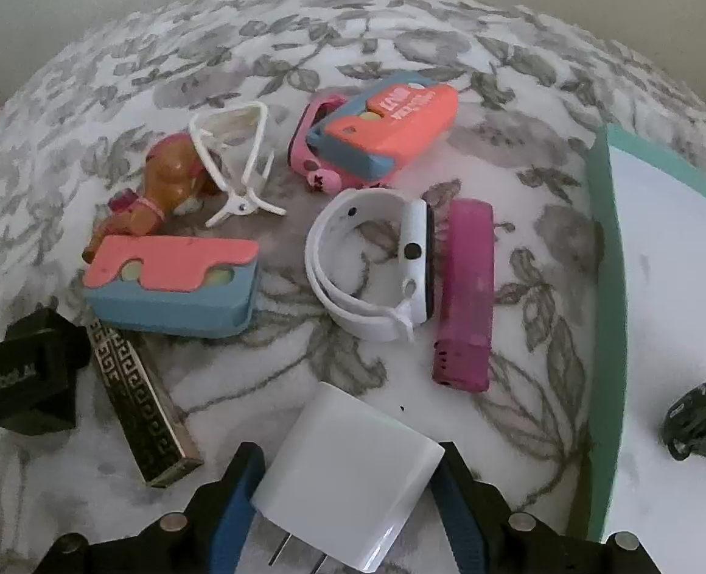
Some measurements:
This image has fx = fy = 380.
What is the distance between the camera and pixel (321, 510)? Its depth is about 8.7 cm.
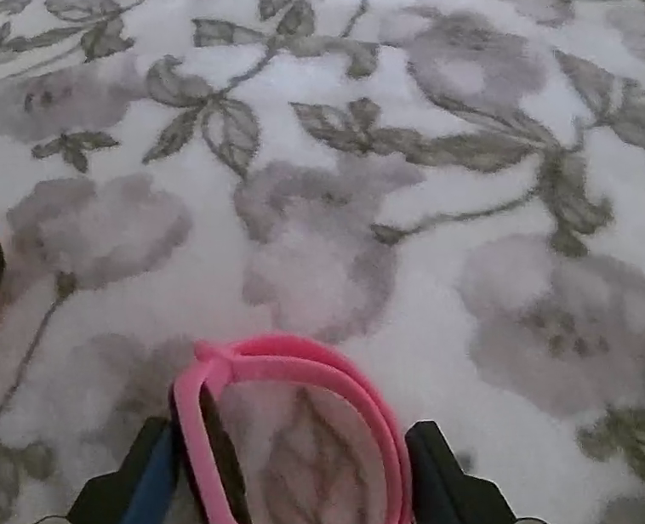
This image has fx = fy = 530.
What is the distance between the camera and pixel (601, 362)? Its depth is about 14.2 cm.
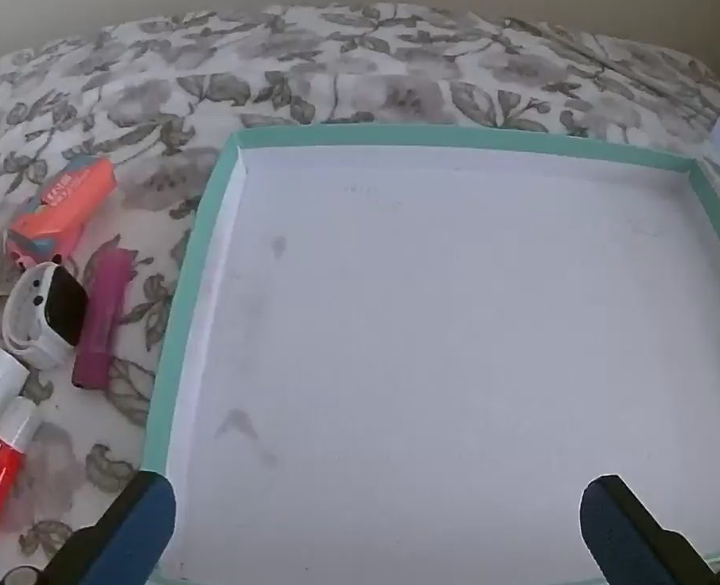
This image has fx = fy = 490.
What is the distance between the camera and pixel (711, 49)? Its depth is about 44.5 cm.
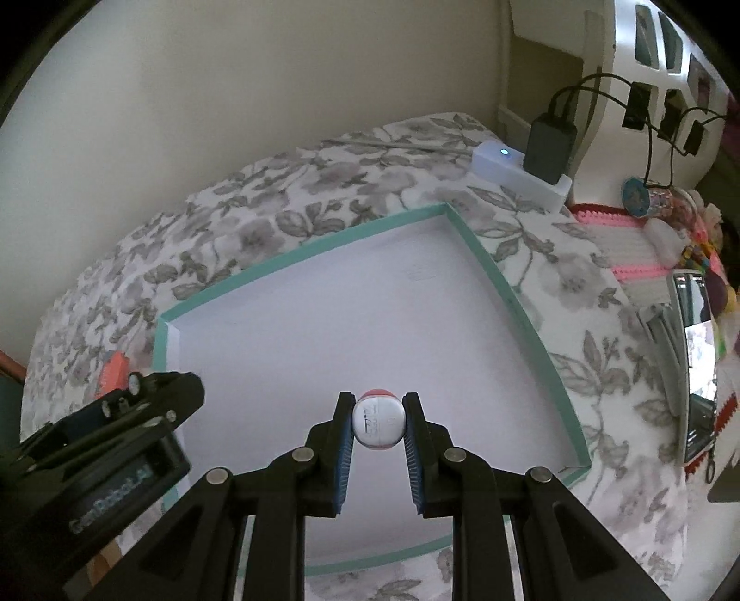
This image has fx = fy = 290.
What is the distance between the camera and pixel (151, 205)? Its depth is about 39.6 cm.
